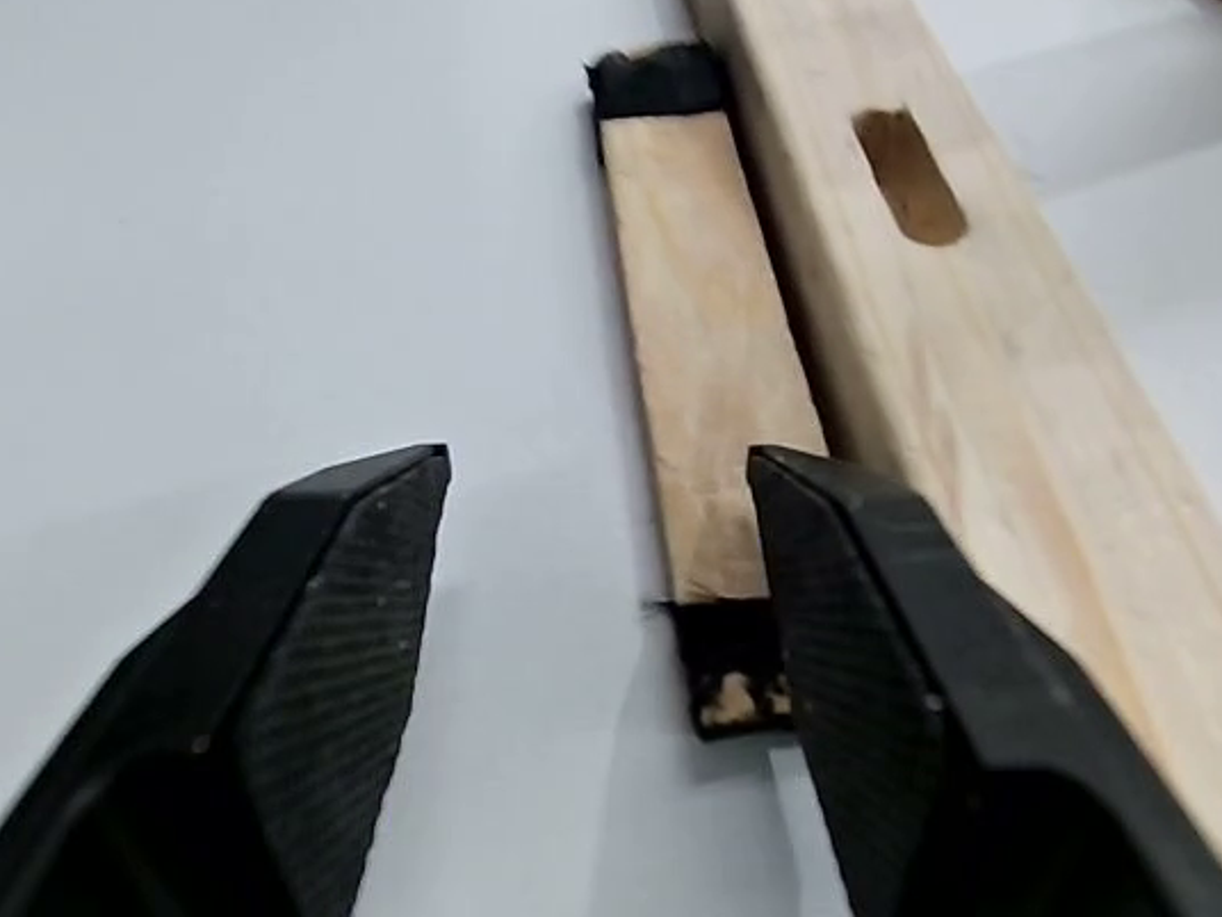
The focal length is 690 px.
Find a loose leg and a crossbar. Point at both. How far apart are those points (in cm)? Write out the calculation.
Loose leg: pixel (942, 302), depth ≈ 11.2 cm
Crossbar: pixel (703, 315), depth ≈ 12.4 cm
Difference across the image ≈ 3.6 cm
Depth difference = 12.4 - 11.2 = 1.2 cm
Straight-line distance = √(difference across the image² + depth difference²) = √(3.6² + 1.2²) = 3.8 cm
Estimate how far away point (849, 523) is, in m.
0.068
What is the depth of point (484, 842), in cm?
9.2
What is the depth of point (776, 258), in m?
0.139
